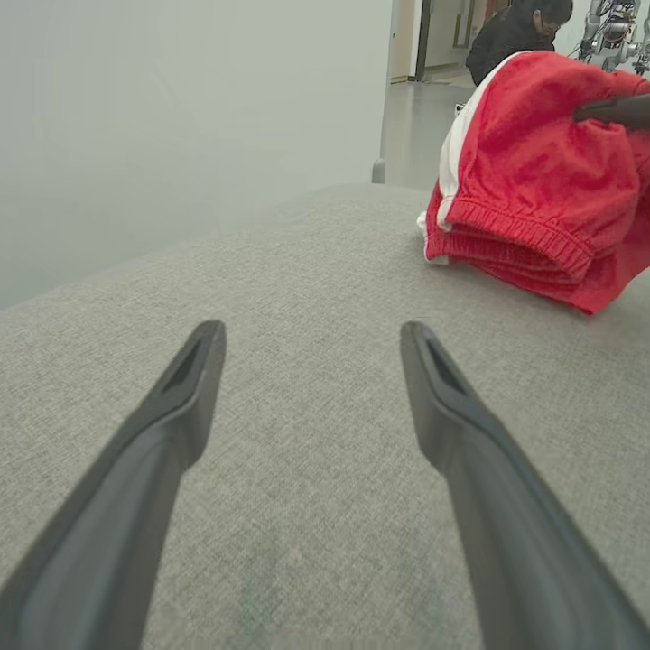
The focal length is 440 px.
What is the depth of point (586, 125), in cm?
25.8
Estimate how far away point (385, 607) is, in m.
0.13
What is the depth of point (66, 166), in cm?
57.0
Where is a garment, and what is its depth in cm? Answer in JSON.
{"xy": [552, 190], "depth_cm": 26.5}
